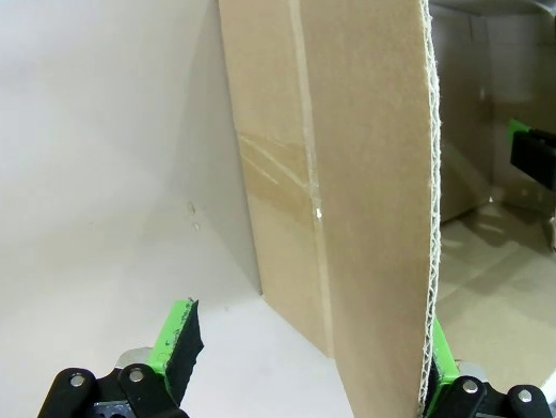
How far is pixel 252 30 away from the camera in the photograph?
0.200 metres

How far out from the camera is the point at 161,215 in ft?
0.887

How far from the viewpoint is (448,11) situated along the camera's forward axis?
0.360 meters

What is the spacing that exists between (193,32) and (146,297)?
19.8 cm

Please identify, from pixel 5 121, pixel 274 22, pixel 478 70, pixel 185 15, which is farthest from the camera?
pixel 478 70

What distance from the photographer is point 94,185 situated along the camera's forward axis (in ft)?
0.795

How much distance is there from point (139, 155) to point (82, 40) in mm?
90

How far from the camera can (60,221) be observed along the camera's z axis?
0.771 ft

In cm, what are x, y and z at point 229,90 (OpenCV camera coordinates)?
(-3.5, -8.6, 27.0)

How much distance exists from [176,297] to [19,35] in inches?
8.81

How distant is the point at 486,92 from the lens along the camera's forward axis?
416mm

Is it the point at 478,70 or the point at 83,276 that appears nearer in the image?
the point at 83,276

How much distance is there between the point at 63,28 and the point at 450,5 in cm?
36.5

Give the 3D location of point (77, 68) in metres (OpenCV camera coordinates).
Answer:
(-0.132, -0.093, 0.220)

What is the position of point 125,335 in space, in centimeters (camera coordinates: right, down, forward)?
(-11.8, 9.7, 27.3)

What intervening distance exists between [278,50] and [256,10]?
33mm

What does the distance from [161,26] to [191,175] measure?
110mm

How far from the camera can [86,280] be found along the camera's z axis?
251mm

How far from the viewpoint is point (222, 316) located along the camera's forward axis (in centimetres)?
31.2

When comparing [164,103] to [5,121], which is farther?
[164,103]

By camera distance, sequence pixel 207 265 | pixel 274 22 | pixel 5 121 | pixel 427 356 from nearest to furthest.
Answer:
1. pixel 427 356
2. pixel 274 22
3. pixel 5 121
4. pixel 207 265

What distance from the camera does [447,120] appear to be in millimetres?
391
